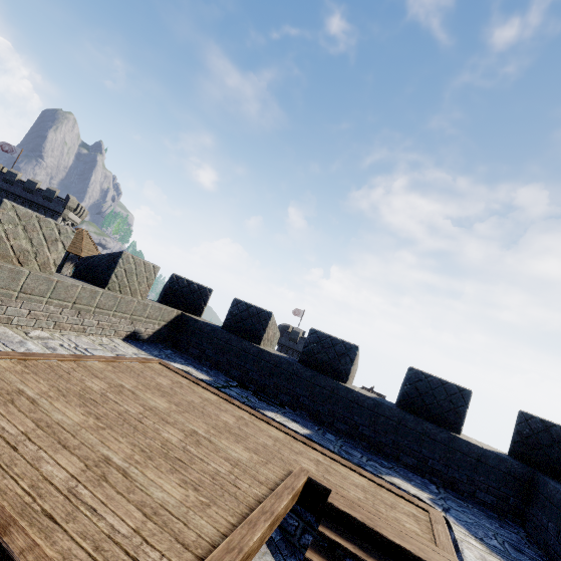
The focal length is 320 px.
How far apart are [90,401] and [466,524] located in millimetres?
5867

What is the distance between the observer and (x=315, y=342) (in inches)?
332

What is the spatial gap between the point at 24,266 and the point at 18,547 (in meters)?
5.29

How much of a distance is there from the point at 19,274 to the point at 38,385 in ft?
8.29

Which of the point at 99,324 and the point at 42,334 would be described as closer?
the point at 42,334

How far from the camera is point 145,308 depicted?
8.37 m

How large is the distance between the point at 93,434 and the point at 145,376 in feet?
8.24

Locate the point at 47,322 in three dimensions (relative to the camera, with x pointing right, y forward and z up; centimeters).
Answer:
(-448, 627, -81)

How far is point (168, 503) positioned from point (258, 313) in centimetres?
633

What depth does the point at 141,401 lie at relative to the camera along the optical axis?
482cm

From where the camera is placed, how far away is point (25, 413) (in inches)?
134

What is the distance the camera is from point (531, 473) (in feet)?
20.4

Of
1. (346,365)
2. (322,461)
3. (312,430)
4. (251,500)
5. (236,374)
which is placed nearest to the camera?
(251,500)

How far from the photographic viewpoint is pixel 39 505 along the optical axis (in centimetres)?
237

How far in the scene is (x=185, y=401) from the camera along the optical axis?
5.56m

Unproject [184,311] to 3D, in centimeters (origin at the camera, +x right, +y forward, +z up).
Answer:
(-297, 1002, -96)

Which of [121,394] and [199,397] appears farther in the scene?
[199,397]

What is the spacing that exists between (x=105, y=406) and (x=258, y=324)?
5.11 metres

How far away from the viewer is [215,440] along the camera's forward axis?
4553mm

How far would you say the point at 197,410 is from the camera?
5353mm

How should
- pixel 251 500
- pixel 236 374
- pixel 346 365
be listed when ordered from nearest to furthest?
pixel 251 500
pixel 346 365
pixel 236 374

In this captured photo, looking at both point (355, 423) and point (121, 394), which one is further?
point (355, 423)

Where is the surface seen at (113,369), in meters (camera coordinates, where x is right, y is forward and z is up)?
(-2.90, 5.71, -1.56)
